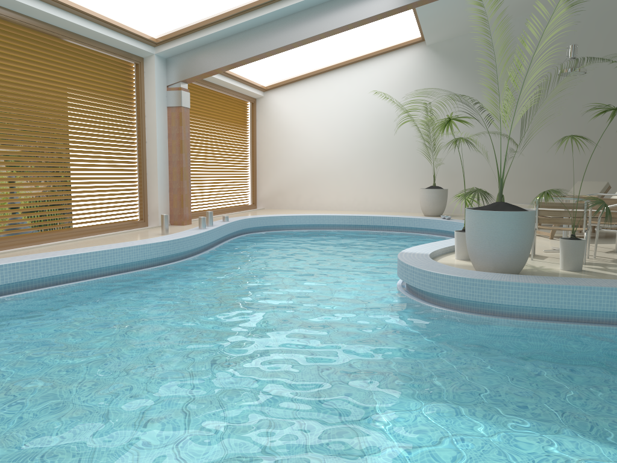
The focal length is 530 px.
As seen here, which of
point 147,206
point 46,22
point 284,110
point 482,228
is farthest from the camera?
point 284,110

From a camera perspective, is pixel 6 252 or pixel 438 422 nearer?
pixel 438 422

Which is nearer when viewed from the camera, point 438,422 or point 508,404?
point 438,422

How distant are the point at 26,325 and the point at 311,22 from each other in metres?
6.70

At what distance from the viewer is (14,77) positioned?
7.07 m

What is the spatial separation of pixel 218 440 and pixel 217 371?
0.89 m

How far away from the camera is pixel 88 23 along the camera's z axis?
7759 mm

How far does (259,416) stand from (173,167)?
309 inches

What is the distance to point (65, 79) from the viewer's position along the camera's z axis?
7.99 meters

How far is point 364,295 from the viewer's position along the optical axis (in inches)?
217

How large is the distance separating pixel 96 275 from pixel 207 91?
7.06 metres

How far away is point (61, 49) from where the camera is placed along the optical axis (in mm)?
7870

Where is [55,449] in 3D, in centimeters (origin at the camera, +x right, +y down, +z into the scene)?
(-114, 98, 241)

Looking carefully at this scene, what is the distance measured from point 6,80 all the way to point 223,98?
6734 mm

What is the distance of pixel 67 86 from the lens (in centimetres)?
808

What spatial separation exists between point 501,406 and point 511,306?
1961 millimetres

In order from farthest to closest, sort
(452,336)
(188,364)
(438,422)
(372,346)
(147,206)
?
(147,206)
(452,336)
(372,346)
(188,364)
(438,422)

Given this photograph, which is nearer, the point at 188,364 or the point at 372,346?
the point at 188,364

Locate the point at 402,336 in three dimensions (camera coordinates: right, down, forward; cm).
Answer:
(73, 81, 412)

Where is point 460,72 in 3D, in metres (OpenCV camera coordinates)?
(3.71, -3.88, 13.05)

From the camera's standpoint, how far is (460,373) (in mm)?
3355

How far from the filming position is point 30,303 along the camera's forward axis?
5.08 metres

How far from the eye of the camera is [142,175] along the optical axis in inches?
378
